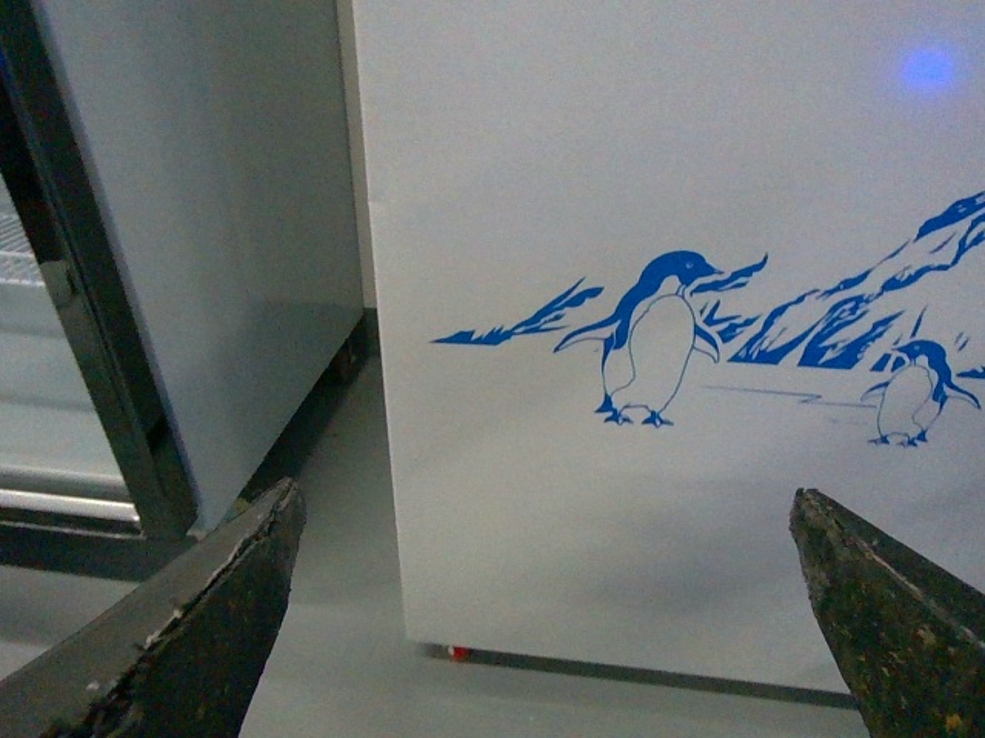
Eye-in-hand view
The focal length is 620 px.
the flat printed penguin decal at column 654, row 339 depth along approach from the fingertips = 260 millimeters
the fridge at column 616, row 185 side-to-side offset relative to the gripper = right by 59 millimeters
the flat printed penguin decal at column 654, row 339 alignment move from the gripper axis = right by 91 millimeters, down by 98 millimeters
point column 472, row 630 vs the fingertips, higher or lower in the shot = lower
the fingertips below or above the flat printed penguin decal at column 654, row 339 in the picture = below
